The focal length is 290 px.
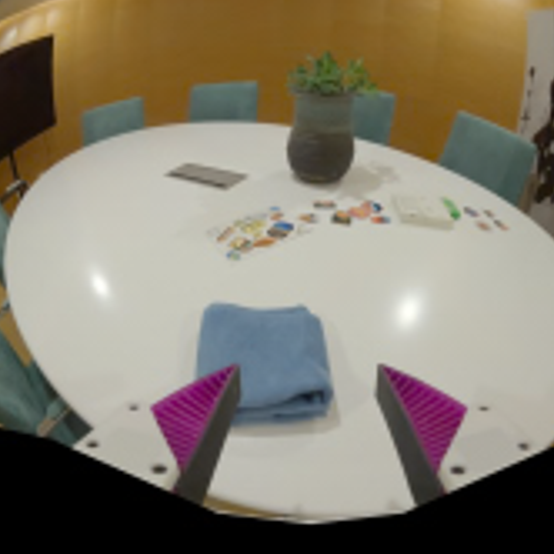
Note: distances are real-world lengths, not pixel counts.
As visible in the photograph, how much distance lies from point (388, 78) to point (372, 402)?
2.861m

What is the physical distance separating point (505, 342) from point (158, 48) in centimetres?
376.6

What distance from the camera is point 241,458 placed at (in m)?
0.305

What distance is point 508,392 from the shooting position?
1.057 ft

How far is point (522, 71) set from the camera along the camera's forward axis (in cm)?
121.2

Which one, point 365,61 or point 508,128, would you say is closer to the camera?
point 508,128

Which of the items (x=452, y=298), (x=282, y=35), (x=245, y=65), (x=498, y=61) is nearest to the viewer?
(x=452, y=298)

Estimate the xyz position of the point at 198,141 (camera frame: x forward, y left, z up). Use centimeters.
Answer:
(123.4, 38.4, 62.3)

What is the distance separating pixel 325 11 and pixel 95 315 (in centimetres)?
315.3

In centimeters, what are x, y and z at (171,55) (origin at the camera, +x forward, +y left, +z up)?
(240.3, 129.0, 244.3)

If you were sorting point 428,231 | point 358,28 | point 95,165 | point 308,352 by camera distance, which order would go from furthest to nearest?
point 358,28, point 95,165, point 428,231, point 308,352

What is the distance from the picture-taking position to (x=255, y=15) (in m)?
2.103

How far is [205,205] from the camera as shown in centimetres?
76.2

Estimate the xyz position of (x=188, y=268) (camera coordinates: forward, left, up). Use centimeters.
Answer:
(56.9, 17.8, 1.5)

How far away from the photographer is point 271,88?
8.696ft

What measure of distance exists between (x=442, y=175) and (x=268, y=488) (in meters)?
1.132

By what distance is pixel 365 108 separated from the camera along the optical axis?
4.558 ft

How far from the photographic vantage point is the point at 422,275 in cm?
53.4

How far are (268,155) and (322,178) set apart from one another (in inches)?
13.83

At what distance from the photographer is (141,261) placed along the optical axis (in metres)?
0.586

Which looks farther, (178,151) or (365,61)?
(365,61)

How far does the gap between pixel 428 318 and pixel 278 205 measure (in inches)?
18.56

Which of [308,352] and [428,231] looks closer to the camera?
[308,352]
